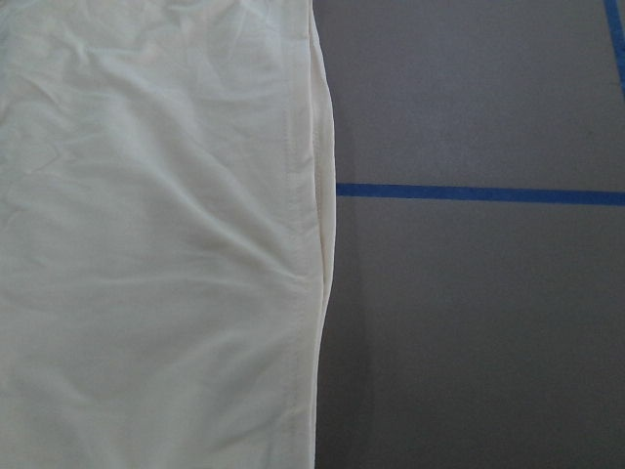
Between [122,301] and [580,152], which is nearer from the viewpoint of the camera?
[122,301]

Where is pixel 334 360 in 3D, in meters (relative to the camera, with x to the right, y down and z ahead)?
(0.013, 0.077, 0.275)

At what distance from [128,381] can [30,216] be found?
0.14m

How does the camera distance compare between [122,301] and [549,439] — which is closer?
[549,439]

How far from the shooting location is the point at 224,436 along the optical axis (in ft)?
0.84

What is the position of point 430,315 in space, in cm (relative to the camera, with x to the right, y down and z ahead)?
(7.2, 5.1, 28.1)

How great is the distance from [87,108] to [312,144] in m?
0.18

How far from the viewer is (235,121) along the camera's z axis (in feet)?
1.10

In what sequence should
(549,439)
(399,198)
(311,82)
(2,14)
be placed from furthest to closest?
(2,14) > (311,82) > (399,198) > (549,439)

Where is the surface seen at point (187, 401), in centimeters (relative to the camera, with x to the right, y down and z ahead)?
(-7.3, 9.8, 26.4)

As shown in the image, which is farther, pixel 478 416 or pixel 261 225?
pixel 261 225

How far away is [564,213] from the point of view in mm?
300

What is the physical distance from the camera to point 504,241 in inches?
11.63

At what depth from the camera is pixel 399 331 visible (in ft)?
0.91

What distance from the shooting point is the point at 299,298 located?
27.9cm

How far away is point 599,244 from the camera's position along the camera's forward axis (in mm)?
291

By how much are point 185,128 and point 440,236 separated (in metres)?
0.20

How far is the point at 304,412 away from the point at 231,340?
0.06 metres

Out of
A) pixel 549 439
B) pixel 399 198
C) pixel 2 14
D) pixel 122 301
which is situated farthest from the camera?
pixel 2 14

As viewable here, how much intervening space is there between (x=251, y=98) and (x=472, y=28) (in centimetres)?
18.6

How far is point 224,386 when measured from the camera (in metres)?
0.27

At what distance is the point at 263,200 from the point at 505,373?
18.6cm

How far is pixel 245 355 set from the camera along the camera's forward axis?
10.72 inches
